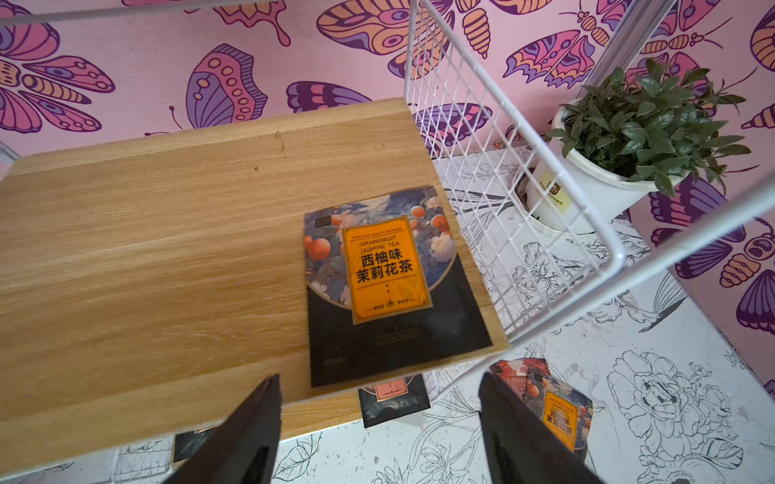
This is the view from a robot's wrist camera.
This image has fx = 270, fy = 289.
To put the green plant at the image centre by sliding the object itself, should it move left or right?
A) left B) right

A

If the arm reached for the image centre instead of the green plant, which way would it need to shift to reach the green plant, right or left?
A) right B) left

A

